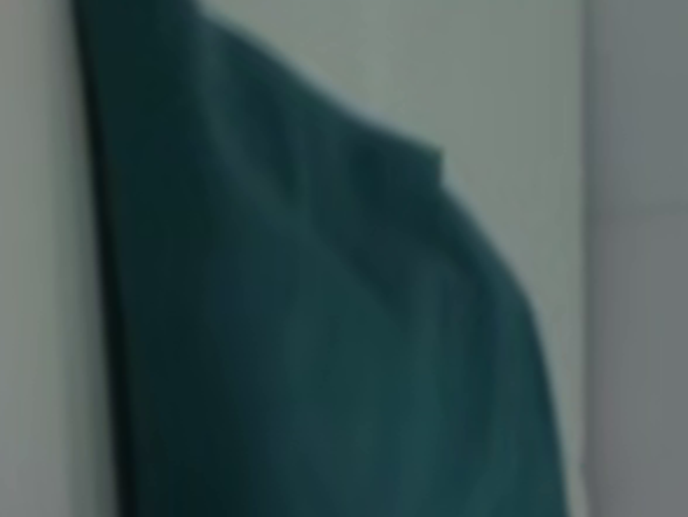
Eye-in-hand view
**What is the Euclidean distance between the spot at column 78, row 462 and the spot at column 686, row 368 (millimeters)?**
712 mm

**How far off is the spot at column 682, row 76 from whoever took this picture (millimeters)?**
1017 mm

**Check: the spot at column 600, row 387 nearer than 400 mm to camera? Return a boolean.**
false

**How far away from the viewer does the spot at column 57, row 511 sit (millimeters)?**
249 mm

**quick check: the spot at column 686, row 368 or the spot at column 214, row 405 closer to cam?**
the spot at column 214, row 405

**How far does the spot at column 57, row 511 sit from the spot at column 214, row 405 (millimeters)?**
36 mm

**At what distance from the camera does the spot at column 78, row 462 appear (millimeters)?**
258 mm

